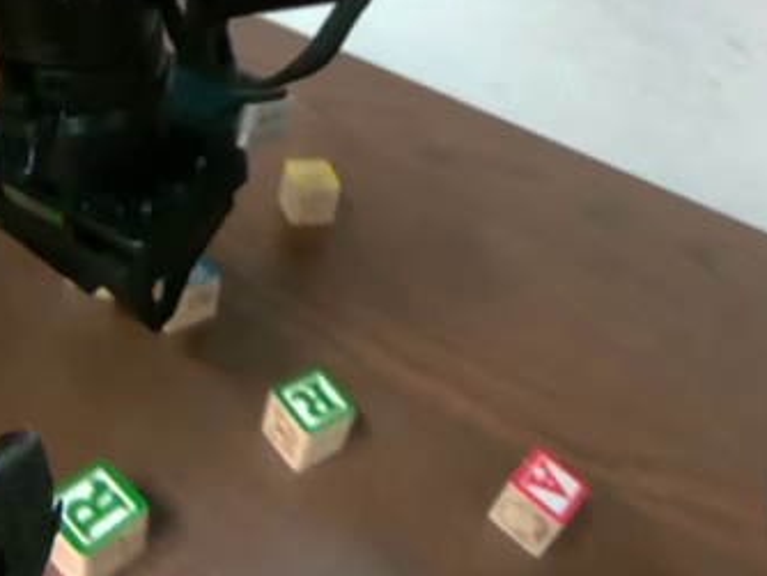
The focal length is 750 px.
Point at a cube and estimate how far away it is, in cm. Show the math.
Location: (543, 494)
Edges: (511, 534), (567, 467)
Apparent span = sqrt((567 - 511)^2 + (534 - 467)^2) = 87 px
True span: about 4.1 cm
Distance from the camera = focal length * true span / apparent span = 750 * 4.1 / 87 = 35.3 cm
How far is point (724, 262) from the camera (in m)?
0.592
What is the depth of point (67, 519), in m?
0.277
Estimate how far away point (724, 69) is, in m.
0.625
